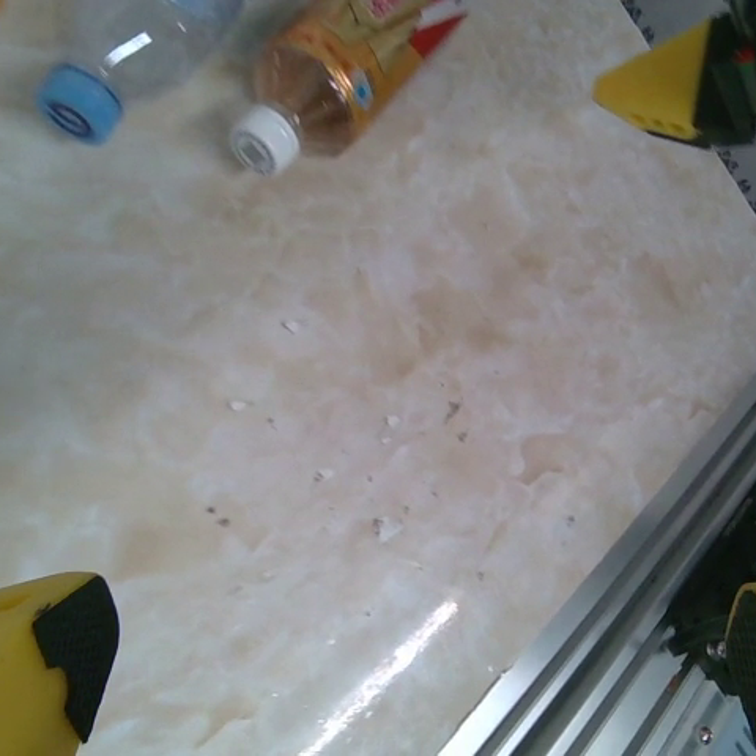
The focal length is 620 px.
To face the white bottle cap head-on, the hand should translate 7.5cm left and 4.8cm up.
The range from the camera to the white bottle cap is 29.2cm.
